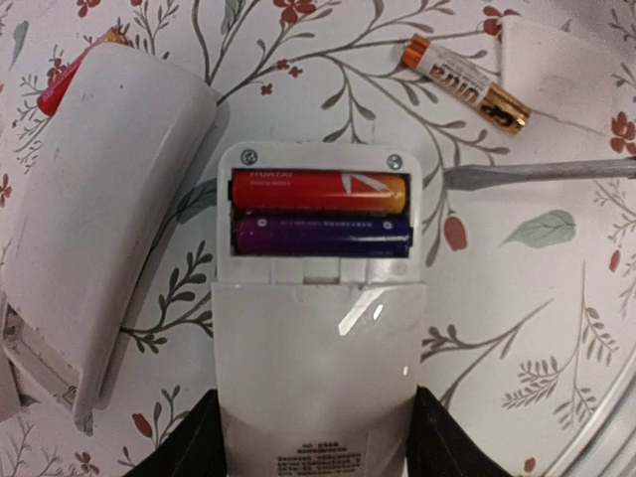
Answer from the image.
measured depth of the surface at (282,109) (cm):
9.8
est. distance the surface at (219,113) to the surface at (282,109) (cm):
2.0
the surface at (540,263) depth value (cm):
9.4
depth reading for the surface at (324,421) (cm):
8.1
